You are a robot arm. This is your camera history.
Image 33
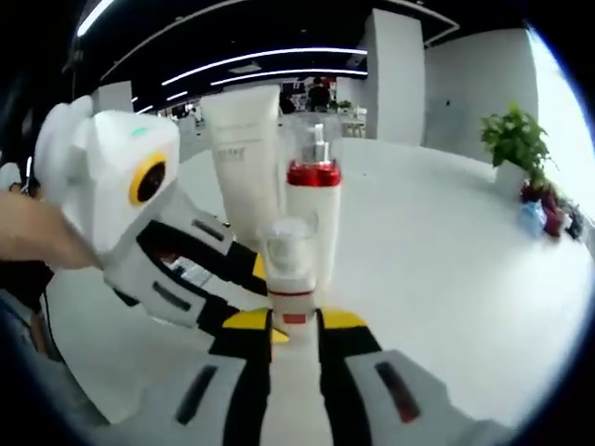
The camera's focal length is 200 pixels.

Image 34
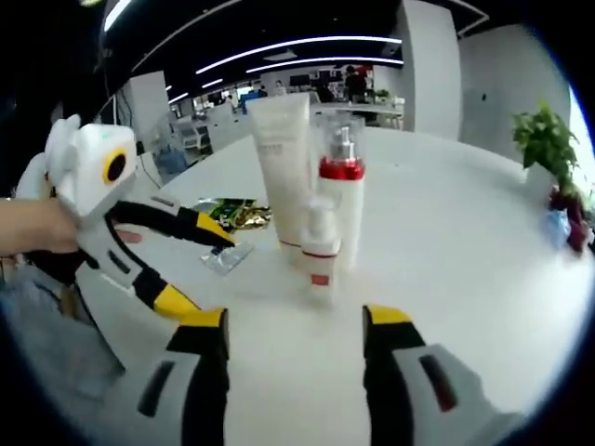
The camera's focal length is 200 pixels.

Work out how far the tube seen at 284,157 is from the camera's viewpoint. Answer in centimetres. 16.0
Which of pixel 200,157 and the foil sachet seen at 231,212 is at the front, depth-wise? foil sachet seen at 231,212
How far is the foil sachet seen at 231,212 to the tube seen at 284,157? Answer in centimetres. 21.7
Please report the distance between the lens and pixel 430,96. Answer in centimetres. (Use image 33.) 198.4
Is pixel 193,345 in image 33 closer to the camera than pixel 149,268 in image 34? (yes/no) No
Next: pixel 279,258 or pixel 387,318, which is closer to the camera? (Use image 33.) pixel 279,258
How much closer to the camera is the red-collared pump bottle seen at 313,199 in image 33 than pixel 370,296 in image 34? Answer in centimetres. 5.6
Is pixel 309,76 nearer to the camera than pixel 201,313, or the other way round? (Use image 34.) pixel 201,313
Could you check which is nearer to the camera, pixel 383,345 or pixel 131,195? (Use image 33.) pixel 131,195
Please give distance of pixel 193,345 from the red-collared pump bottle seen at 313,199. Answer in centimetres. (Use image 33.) 16.9
